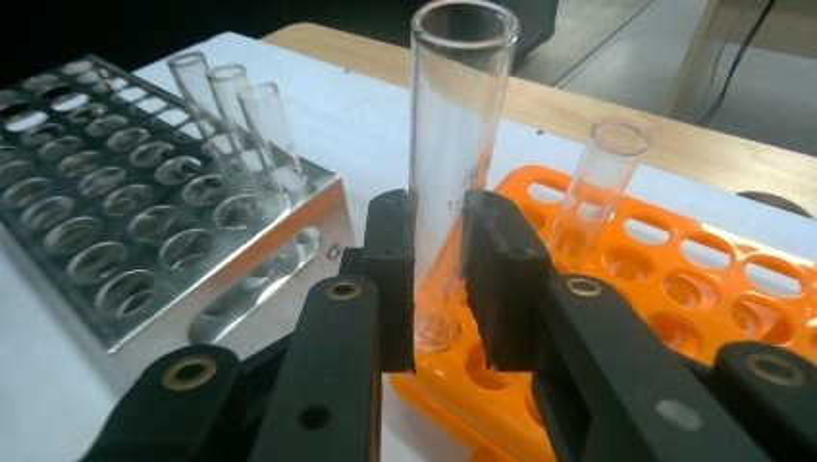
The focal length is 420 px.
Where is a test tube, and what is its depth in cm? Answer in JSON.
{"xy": [617, 145], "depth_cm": 10.9}
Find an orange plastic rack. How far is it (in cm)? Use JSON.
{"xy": [719, 291], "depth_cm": 15.1}
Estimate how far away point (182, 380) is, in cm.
5.8
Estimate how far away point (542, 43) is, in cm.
184.5
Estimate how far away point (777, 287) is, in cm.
18.1
